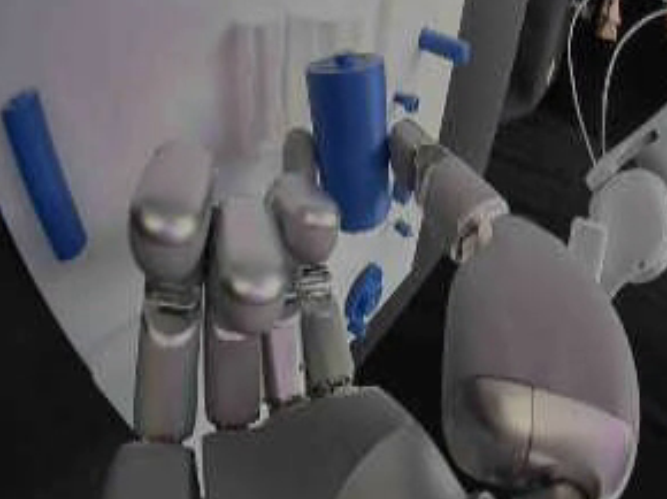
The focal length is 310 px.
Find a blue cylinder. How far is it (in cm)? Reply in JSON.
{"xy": [348, 104], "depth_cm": 12.3}
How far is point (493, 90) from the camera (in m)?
0.558
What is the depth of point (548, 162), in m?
1.867
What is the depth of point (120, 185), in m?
0.110
